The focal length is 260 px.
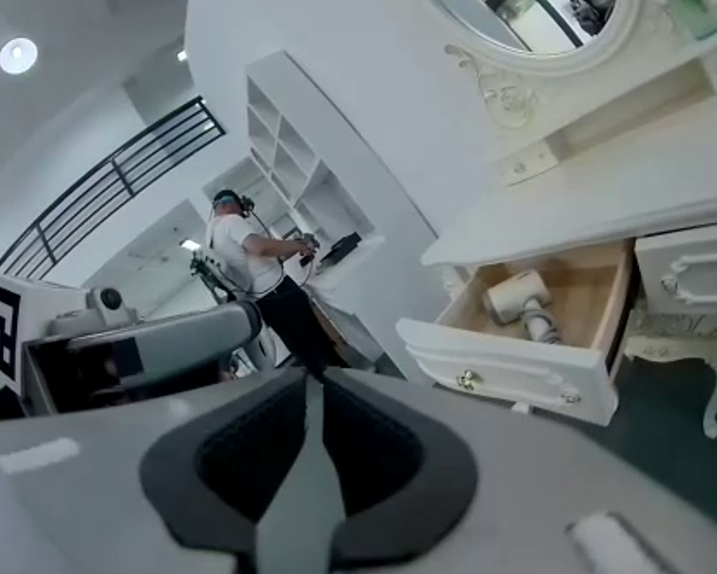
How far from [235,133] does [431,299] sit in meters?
2.789

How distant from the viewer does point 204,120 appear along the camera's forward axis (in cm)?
262.1

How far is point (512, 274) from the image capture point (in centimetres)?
57.1

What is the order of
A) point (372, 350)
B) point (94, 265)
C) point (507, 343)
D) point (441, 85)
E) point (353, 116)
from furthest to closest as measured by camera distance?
point (94, 265), point (372, 350), point (353, 116), point (441, 85), point (507, 343)

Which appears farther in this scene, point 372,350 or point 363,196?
point 372,350

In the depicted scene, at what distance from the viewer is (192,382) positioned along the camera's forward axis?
12.2 cm

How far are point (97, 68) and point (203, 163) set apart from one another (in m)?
2.503

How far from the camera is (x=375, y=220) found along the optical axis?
117.6cm

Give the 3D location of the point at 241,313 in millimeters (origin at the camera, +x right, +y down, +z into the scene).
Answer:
(-61, 16, 129)

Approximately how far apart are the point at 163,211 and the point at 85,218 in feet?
3.965

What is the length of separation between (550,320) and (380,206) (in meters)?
0.926

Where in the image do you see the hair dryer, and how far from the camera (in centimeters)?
(519,299), 43.5 centimeters

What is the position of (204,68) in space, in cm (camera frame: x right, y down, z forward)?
(-145.7, -210.3, 169.6)

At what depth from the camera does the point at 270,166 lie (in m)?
1.640

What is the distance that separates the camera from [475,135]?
70.3 centimetres

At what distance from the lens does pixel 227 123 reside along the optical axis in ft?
8.008

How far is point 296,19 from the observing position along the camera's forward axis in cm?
73.5

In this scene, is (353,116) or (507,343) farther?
(353,116)
